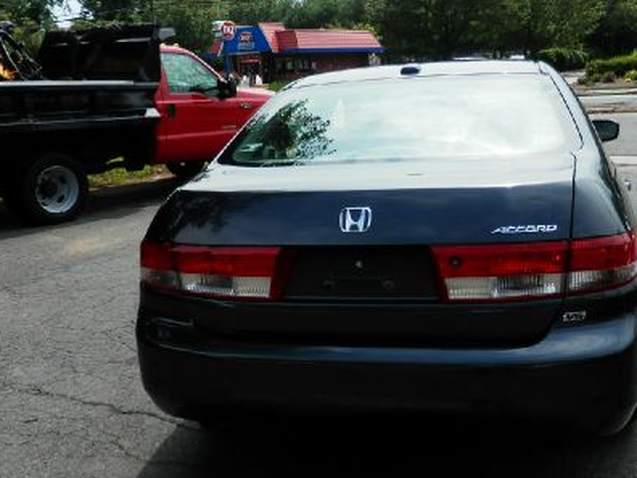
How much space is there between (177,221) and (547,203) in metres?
1.26

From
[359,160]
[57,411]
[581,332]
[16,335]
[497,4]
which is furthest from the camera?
[497,4]

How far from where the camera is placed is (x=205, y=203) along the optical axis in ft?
9.00

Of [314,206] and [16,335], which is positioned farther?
[16,335]

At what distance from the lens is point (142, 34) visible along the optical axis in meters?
9.90

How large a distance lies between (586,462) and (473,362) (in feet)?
3.27

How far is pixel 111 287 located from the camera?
5.93 m

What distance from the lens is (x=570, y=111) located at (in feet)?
10.7

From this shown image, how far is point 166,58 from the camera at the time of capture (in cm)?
1016

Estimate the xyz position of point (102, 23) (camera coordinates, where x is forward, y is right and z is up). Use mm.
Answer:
(60854, -16646, 16614)

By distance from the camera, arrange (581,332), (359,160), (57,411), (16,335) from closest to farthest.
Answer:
(581,332) → (359,160) → (57,411) → (16,335)

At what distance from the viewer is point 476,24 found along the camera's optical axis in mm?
55853

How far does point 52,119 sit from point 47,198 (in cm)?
93

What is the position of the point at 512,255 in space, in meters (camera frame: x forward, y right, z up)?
(2.36, 0.59, -0.05)

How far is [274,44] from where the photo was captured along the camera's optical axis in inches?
2266

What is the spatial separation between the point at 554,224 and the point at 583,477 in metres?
1.11

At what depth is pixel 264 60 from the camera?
5943cm

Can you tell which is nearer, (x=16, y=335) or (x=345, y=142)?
(x=345, y=142)

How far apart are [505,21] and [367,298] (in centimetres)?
5813

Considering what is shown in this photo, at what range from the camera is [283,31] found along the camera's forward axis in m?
58.6

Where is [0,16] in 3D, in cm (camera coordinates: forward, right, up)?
(6428, -2574, 1801)

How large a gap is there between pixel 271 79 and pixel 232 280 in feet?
193
